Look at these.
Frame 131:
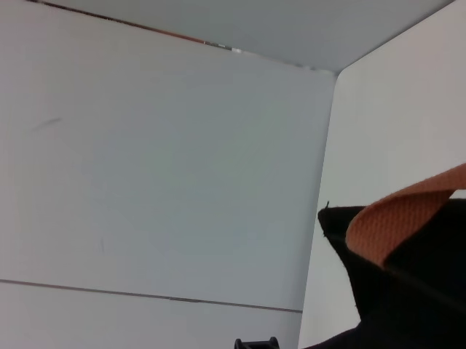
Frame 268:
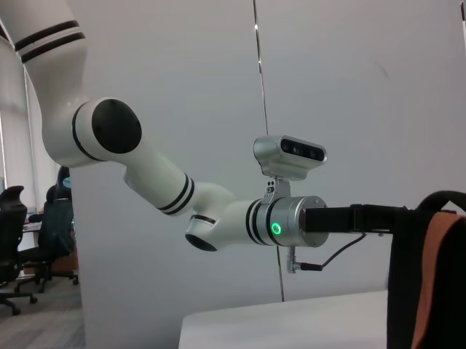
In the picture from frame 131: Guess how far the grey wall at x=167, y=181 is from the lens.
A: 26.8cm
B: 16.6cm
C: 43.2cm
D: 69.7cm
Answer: D
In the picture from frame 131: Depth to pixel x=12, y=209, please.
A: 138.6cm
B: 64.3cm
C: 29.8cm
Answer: B
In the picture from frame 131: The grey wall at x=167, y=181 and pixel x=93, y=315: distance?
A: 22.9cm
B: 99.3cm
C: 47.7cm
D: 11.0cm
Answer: A
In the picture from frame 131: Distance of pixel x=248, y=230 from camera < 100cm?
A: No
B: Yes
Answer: B
